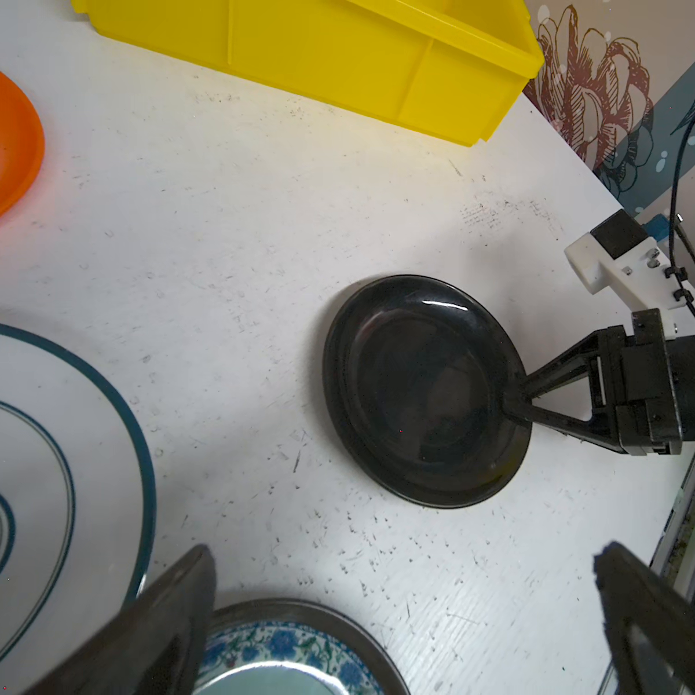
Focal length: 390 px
Which is it for the black plate at (420, 358) to reach the white dark-rimmed plate at (3, 488): farther from the camera, or closer to it? Format: JSON
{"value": "closer"}
quick one: in the image, would the white dark-rimmed plate at (3, 488) go down or up to get to the black plate at (420, 358)? Format: JSON
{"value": "up"}
In the photo, is the white dark-rimmed plate at (3, 488) further right or further left than the black plate at (420, 358)? Format: JSON
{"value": "left"}
Is the end effector's horizontal position to the right of the blue-patterned plate at (293, 647)? Format: JSON
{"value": true}
Is the blue-patterned plate at (293, 647) sitting left or right of the bin at (432, 66) in the photo? Format: JSON
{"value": "left"}
Image-space vertical direction needed to move the blue-patterned plate at (293, 647) onto the white dark-rimmed plate at (3, 488): up or down? Format: JSON
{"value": "up"}
